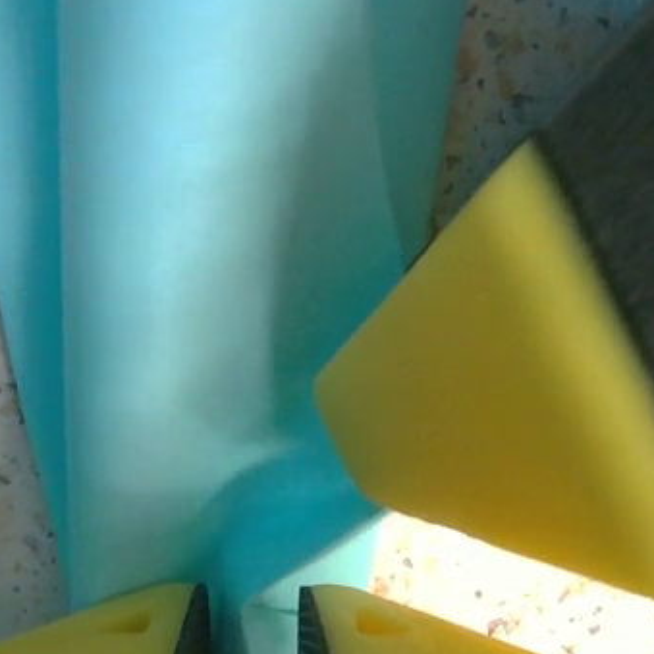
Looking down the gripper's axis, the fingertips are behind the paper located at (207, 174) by 22 mm.
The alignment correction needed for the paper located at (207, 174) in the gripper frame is 6 mm left and 50 mm up.
